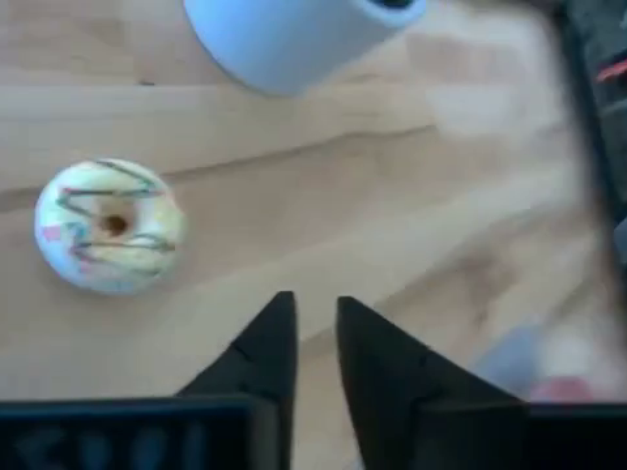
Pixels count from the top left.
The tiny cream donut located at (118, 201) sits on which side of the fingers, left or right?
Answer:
left
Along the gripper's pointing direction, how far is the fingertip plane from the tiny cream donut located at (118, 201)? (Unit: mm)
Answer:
around 55 mm
